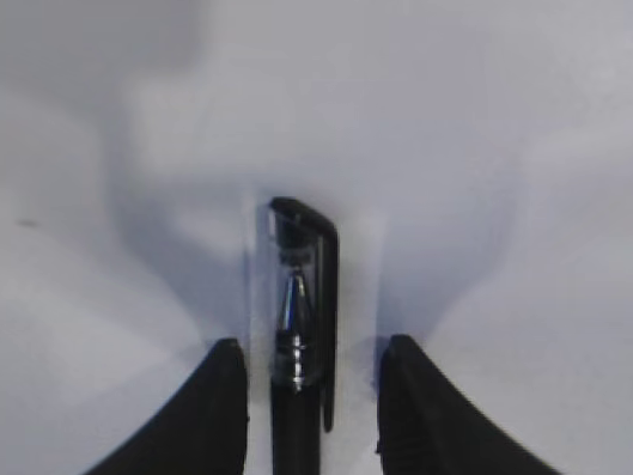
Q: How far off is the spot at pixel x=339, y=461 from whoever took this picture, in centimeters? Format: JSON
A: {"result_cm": 13.1}
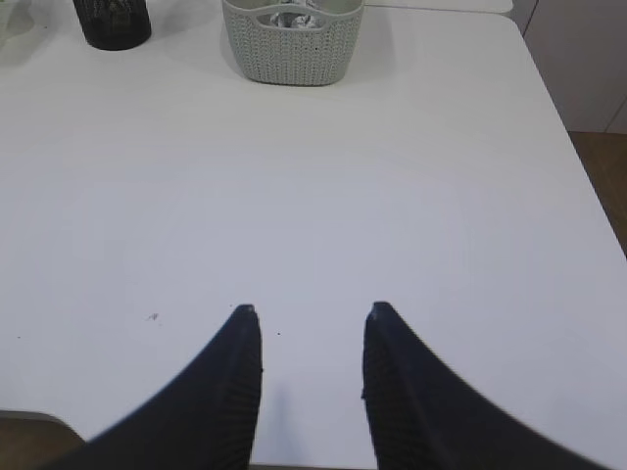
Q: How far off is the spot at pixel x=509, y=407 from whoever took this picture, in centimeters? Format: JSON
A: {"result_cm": 32.9}
